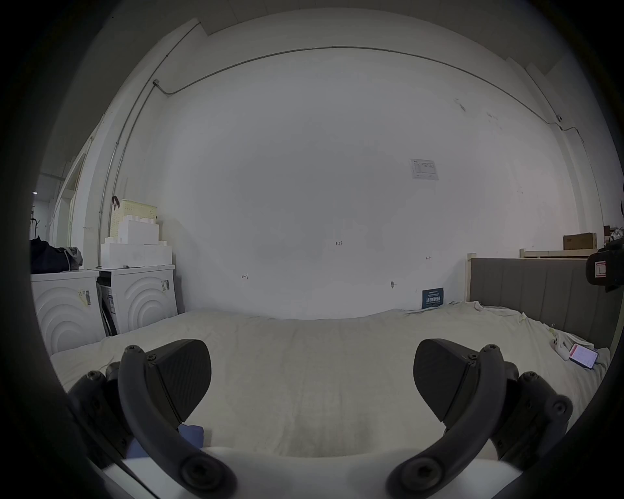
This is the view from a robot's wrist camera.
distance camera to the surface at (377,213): 113.5 cm
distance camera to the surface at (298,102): 119.9 cm
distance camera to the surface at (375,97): 113.6 cm
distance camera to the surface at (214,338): 74.1 cm
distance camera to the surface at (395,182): 112.4 cm
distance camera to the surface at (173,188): 131.2 cm
